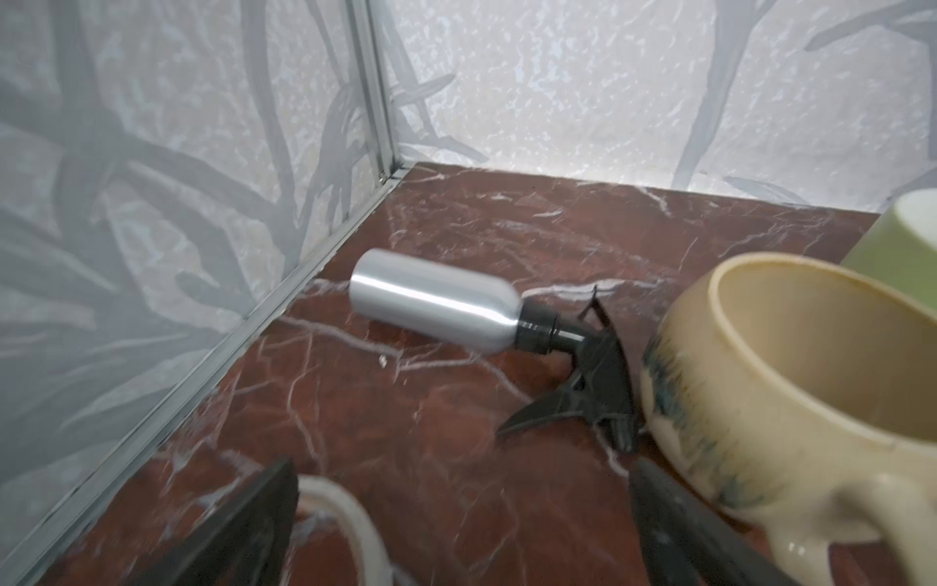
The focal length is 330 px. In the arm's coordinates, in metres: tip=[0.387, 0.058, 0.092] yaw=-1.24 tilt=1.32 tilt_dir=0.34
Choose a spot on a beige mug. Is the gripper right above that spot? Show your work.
Beige mug: pixel (831, 328)
Spot straight below the gripper: (469, 561)
Offset right in the picture ≈ 0.173 m
Offset up in the picture ≈ 0.065 m
Picture right, in the arm's axes = (cos(yaw), sin(yaw)) = (cos(-1.24), sin(-1.24)) = (0.325, -0.946)
Picture up, in the arm's axes = (-sin(yaw), cos(yaw)) = (0.946, 0.325)
Move = offset right × picture right + offset up × picture up = 0.173 × (0.325, -0.946) + 0.065 × (0.946, 0.325) = (0.118, -0.143) m
New position = tip + move = (0.387, 0.058) + (0.118, -0.143) = (0.505, -0.085) m
Distance to move = √(0.118² + (-0.143)²) = 0.185 m
Lined up (within 0.02 m)? 0.185 ≥ 0.02, so no
